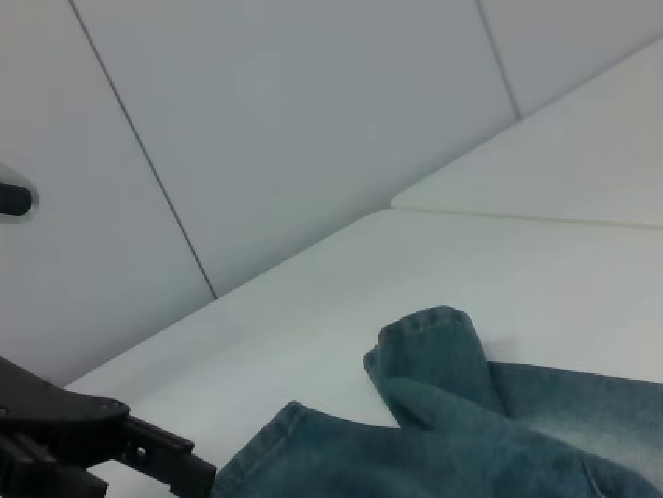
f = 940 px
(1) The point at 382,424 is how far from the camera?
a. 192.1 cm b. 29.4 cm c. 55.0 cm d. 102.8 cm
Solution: c
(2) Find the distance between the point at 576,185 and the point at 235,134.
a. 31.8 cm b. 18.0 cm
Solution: a
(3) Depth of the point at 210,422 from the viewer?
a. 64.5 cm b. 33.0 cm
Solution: a
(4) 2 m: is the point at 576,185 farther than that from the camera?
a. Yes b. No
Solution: b
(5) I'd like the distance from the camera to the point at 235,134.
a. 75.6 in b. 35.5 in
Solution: b
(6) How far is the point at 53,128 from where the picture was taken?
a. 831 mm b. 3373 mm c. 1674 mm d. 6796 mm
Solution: a
